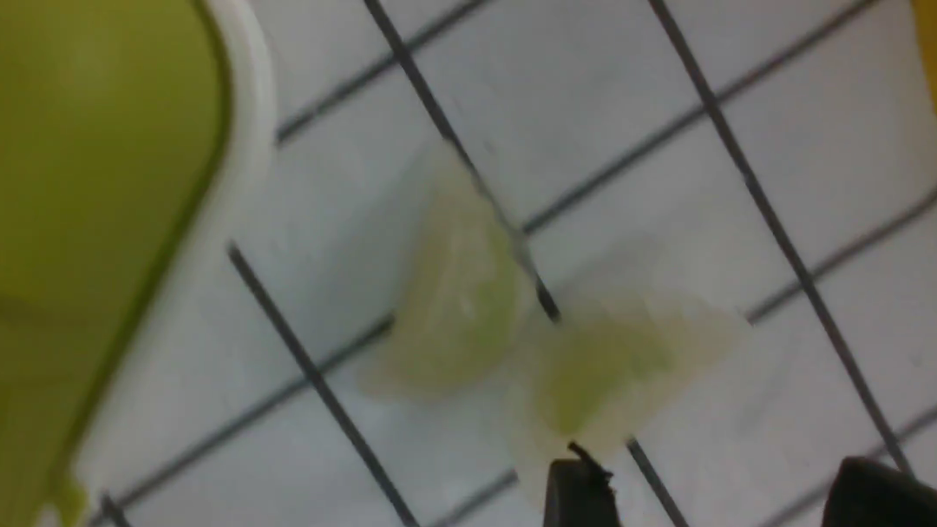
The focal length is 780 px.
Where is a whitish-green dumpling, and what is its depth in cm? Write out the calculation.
Position in the image: (466, 296)
Endpoints: (410, 269), (527, 301)
Size in the image = √((527 - 410)² + (301 - 269)²) = 121 px
Real size ≈ 2.5 cm
Depth = focal length · real size / size in the image = 780 · 2.5 / 121 = 16.1 cm
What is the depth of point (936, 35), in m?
0.16
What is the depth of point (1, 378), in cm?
15.7
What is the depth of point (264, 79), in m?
0.15
